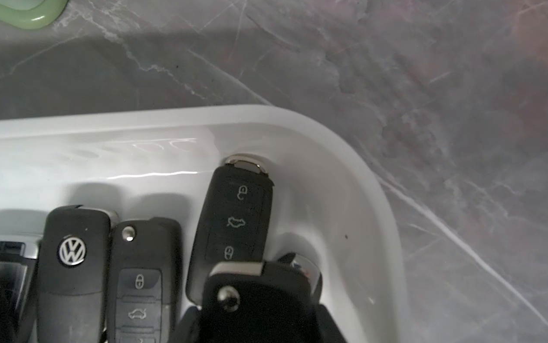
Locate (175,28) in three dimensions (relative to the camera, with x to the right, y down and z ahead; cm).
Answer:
(-5.6, -7.7, 15.8)

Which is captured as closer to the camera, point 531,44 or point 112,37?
point 112,37

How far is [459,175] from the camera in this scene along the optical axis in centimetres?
17.4

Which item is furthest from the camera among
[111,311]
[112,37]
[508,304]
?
[508,304]

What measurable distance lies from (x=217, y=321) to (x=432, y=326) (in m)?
0.140

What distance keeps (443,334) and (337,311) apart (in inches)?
2.26

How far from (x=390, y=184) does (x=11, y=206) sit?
206 mm

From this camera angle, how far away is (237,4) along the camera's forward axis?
0.163 meters

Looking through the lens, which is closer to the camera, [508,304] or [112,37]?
[112,37]

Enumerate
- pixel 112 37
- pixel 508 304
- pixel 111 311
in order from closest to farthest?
pixel 111 311
pixel 112 37
pixel 508 304

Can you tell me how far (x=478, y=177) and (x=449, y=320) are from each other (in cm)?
7.4

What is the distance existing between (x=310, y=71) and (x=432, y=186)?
0.295ft

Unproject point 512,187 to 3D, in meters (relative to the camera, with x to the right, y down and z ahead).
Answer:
(0.131, 0.008, 0.176)

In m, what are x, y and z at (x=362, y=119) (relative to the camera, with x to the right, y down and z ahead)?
(0.049, -0.028, 0.169)

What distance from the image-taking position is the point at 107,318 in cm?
13.4

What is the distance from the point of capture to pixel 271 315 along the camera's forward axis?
0.257 ft

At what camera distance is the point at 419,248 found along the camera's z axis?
17.0cm

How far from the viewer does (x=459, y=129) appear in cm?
17.4

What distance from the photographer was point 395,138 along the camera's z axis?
171 mm

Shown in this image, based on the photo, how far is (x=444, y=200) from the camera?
6.79 inches

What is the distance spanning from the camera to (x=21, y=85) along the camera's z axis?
0.148m

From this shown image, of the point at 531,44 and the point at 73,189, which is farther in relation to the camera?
the point at 531,44

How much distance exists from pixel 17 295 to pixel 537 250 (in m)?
0.270
